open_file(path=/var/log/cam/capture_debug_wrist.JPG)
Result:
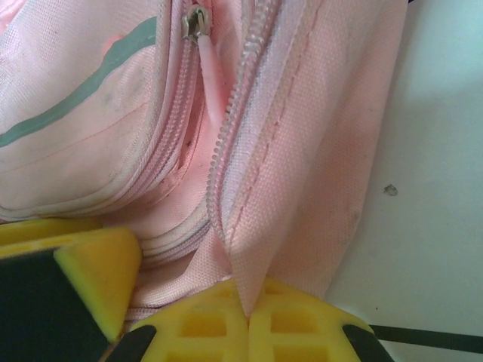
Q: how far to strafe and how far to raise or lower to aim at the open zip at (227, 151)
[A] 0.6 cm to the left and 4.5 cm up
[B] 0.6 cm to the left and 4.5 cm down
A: [A]
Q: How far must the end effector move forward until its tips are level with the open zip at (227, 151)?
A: 0.7 cm
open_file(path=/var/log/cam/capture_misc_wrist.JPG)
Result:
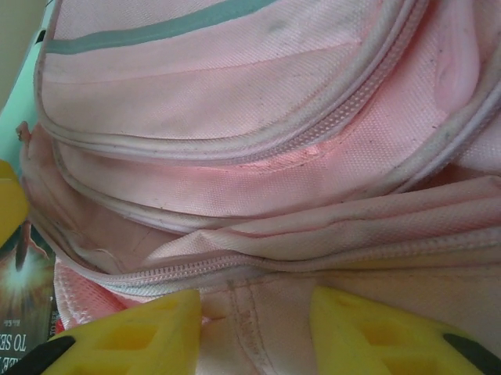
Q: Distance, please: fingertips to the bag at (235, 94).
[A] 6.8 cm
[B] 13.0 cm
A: [A]
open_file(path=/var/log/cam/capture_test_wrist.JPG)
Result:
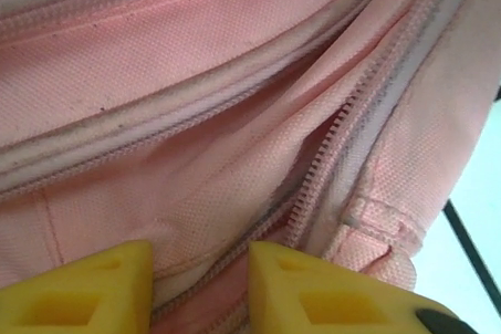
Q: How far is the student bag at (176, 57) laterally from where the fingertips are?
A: 0.6 cm to the left
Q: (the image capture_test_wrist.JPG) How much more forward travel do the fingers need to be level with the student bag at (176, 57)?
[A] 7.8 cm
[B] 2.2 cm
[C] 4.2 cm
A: [B]
